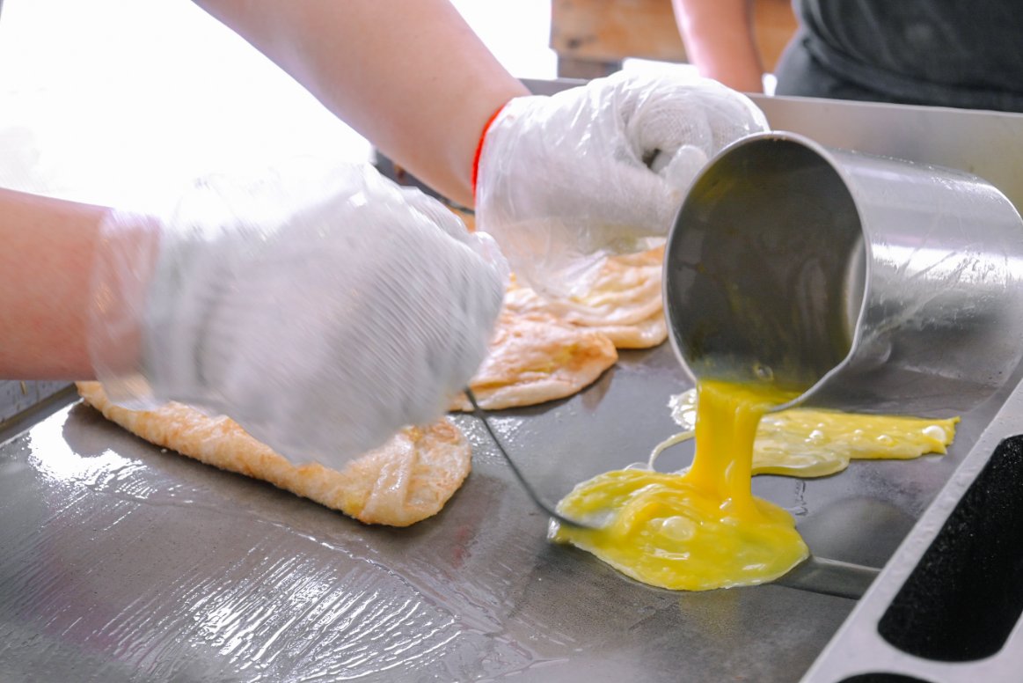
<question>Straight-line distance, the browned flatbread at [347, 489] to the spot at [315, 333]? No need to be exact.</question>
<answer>Around 19 centimetres, point to point.</answer>
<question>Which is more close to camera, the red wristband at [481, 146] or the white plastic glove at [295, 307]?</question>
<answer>It's the white plastic glove.</answer>
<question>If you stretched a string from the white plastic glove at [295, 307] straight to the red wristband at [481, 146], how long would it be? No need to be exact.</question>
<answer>Straight line: 24 centimetres.</answer>
